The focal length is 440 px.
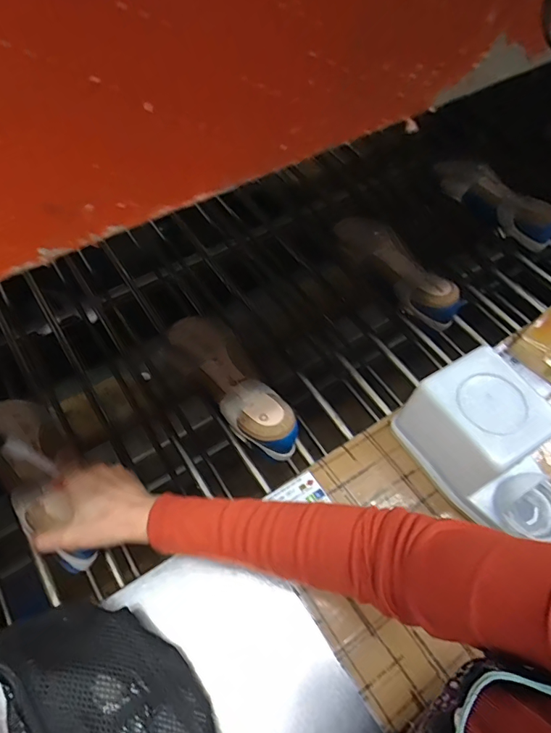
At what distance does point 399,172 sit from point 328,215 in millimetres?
148

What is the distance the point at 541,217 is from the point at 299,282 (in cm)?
45.2

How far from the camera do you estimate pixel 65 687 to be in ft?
0.982

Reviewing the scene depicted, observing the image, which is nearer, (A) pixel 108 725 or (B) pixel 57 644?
(A) pixel 108 725

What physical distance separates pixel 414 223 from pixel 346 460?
0.523m

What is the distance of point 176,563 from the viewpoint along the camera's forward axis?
1.413 feet

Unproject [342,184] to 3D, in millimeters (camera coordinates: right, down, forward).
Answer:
(126, -342, 853)

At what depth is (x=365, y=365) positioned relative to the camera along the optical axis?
96.7 cm

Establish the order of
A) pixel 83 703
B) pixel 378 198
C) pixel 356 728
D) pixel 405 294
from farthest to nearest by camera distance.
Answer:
pixel 378 198, pixel 405 294, pixel 356 728, pixel 83 703

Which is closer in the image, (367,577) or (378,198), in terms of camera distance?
(367,577)

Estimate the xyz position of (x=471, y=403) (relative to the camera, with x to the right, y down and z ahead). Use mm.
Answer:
(187, 36, 422)

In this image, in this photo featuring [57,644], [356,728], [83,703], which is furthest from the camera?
[356,728]

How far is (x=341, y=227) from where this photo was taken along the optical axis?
2.263 feet

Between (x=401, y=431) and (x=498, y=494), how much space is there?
0.377 ft

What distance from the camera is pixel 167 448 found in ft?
3.091

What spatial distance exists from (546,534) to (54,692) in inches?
17.90

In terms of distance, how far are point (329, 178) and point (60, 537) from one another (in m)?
0.754

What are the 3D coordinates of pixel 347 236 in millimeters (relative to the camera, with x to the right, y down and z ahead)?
(109, -196, 682)

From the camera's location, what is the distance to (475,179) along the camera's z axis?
2.545 ft

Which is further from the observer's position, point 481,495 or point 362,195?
point 362,195

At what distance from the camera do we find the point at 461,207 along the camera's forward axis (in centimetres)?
79.5

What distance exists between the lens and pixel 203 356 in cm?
54.4

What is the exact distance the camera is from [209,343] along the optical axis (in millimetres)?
559
